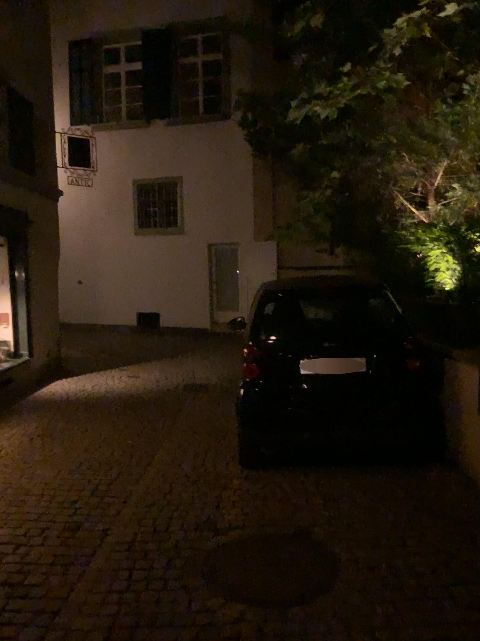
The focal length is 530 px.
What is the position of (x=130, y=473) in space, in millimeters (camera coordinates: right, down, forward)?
(-881, 1291, 4305)

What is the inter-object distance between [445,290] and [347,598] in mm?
2843

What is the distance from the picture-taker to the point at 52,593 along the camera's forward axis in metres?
2.69

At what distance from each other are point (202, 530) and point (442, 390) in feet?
7.80

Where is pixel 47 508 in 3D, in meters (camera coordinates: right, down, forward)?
(-1.32, 1.34, 3.67)

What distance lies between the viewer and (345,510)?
11.3 feet

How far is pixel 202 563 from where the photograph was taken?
2918 mm

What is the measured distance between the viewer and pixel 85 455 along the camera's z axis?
470 centimetres

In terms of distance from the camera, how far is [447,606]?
244cm

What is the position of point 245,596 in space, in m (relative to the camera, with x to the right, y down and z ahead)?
(0.03, 1.38, 2.60)

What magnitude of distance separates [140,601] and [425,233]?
11.5 ft

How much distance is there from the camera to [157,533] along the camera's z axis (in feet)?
10.8

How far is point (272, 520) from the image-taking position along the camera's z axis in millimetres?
3387

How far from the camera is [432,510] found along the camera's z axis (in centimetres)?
338

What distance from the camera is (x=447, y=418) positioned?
4.34 metres
